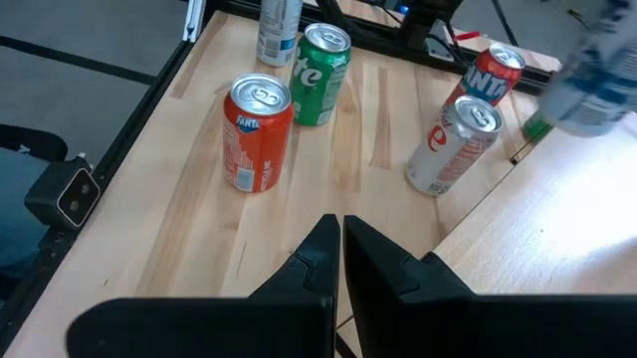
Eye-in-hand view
Distance of the orange Fanta can from the lens in cm? Answer in a sentence.
The scene depth at the orange Fanta can is 28.6 cm.
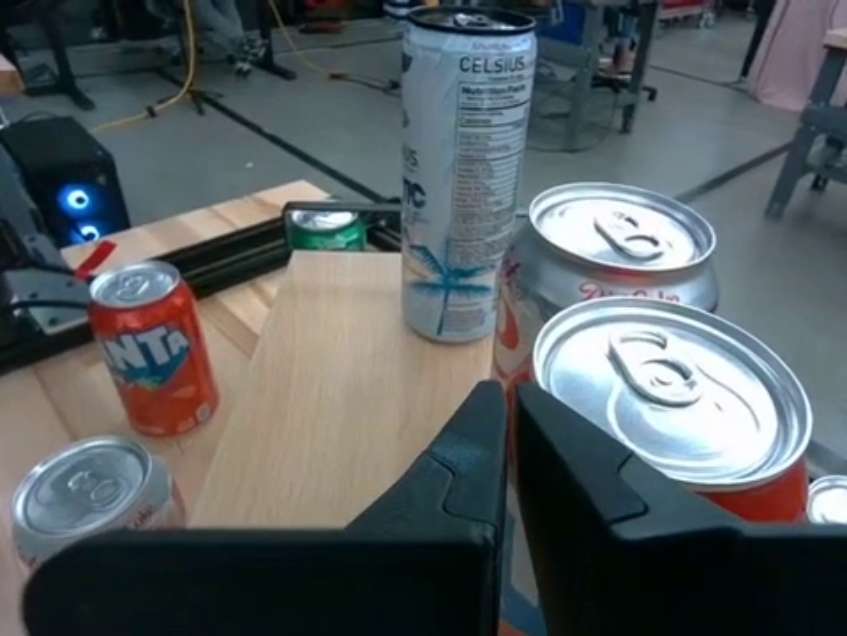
Distance of the red can near (664, 407) from the lens in cm? Answer in a sentence.
The scene depth at the red can near (664, 407) is 11.9 cm.
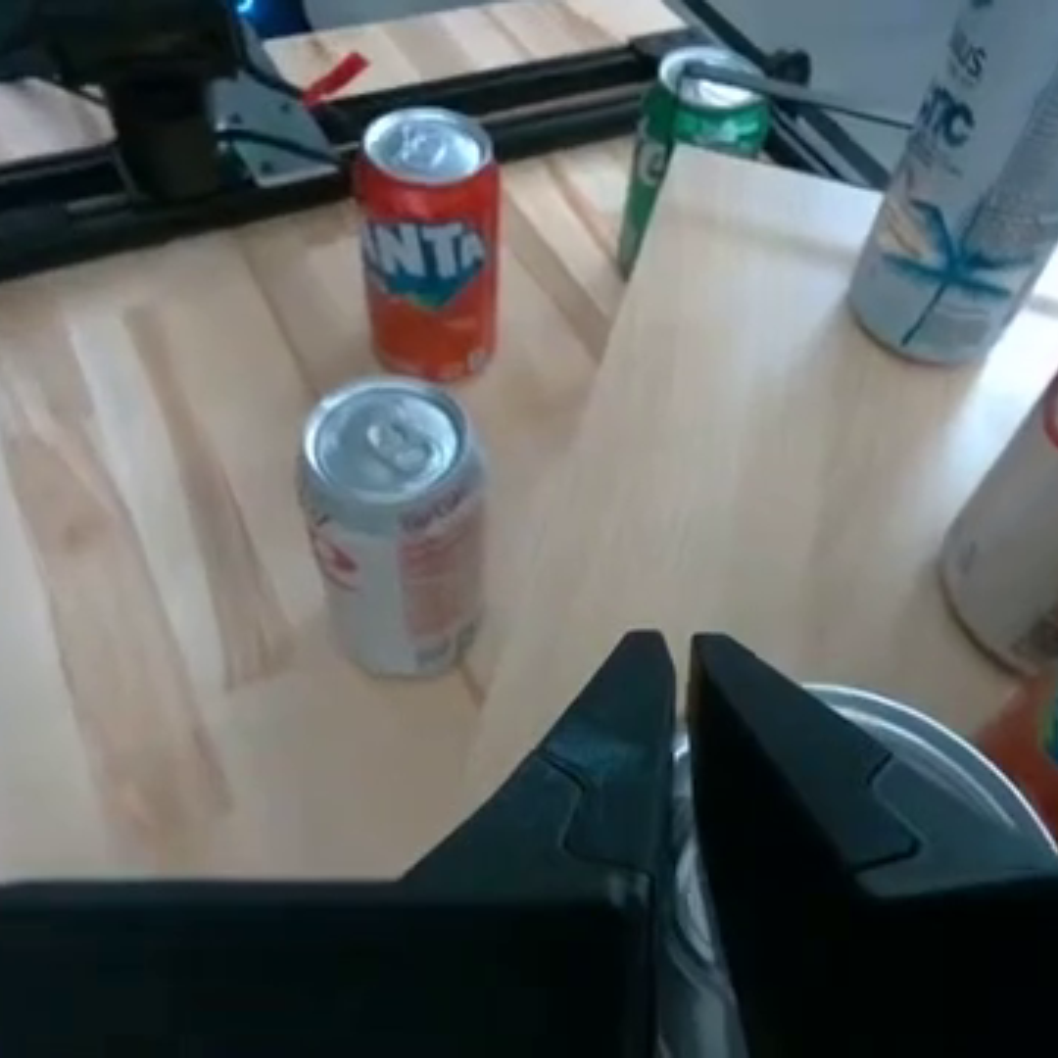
Distance of the silver can near (395, 530) from the lens in cm? Answer in a sentence.
The scene depth at the silver can near (395, 530) is 30.9 cm.
